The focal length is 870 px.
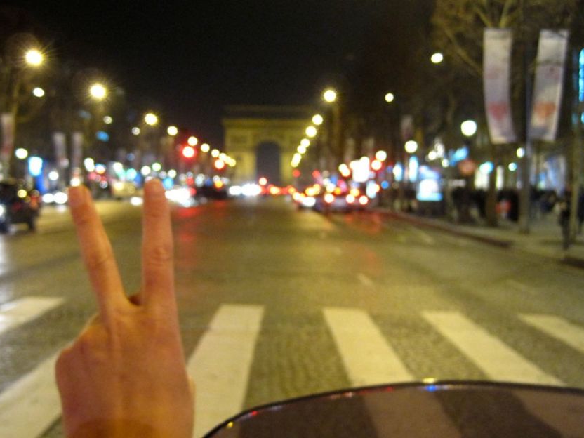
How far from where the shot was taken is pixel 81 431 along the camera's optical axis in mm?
2369

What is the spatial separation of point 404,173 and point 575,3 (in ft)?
125

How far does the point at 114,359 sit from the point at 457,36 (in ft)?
113

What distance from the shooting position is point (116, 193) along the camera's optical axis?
3077 inches

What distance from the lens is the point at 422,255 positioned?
22479mm

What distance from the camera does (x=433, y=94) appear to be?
44.0m

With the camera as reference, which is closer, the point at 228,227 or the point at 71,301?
the point at 71,301

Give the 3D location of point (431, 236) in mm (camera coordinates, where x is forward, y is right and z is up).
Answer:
(32111, 5082, -654)

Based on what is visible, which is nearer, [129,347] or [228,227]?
[129,347]

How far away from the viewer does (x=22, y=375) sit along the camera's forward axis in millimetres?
7835

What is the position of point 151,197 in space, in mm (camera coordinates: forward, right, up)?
(2417, -391, 60)

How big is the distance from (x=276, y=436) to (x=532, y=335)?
8.40m

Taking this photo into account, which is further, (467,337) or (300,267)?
(300,267)

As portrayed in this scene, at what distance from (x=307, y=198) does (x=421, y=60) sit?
20436 mm

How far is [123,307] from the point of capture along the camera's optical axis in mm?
2327

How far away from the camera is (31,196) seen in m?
32.9

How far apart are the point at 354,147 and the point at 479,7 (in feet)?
150

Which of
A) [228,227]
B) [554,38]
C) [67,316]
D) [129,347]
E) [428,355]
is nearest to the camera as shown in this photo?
[129,347]

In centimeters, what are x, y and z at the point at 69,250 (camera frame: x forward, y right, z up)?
(2181, -561, -80)

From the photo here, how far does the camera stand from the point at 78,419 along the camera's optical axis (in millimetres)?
2369

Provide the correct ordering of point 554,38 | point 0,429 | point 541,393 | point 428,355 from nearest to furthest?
point 541,393 < point 0,429 < point 428,355 < point 554,38

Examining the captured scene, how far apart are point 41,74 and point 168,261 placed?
180ft

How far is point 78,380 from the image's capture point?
7.77 feet
